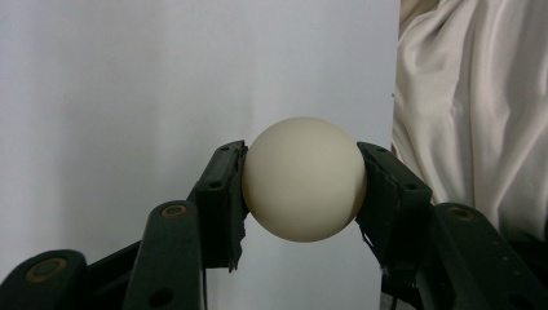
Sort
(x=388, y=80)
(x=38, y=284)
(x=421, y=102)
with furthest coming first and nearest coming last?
(x=421, y=102) > (x=388, y=80) > (x=38, y=284)

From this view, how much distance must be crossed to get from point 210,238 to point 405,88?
0.239m

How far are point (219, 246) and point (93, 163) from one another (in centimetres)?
15.2

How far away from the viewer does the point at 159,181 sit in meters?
0.189

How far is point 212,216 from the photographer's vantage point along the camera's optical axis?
70 mm

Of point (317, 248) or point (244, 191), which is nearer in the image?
point (244, 191)

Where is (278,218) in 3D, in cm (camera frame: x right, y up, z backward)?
(0.1, -1.7, -7.5)

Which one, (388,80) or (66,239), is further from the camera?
(388,80)

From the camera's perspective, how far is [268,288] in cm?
20.9

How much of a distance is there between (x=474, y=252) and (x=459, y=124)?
0.242 metres

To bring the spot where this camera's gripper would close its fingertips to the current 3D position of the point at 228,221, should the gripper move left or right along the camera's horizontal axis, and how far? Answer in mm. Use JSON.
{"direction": "left", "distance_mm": 21}

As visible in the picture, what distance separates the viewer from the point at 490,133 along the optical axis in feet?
0.776

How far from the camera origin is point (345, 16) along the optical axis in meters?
0.205

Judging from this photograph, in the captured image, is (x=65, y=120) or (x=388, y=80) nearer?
(x=65, y=120)

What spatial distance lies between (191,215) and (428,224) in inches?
2.18

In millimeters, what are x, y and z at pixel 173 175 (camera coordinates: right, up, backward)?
(-68, -13, -190)

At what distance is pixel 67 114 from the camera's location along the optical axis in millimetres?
176

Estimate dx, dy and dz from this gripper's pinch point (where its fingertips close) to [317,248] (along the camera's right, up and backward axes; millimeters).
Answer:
(23, -64, -100)

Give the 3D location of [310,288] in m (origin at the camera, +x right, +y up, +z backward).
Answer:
(0.028, -0.103, -0.215)

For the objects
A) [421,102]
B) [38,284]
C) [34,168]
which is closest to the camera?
[38,284]

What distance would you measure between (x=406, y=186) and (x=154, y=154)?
16.5cm

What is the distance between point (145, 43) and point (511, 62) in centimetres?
28.9

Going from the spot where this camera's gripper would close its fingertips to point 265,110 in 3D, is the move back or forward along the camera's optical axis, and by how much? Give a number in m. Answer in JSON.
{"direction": "forward", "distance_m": 0.086}

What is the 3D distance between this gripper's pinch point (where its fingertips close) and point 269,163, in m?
0.042

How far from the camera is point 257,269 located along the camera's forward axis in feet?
0.676

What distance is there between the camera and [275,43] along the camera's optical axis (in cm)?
19.7

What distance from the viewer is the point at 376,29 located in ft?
0.687
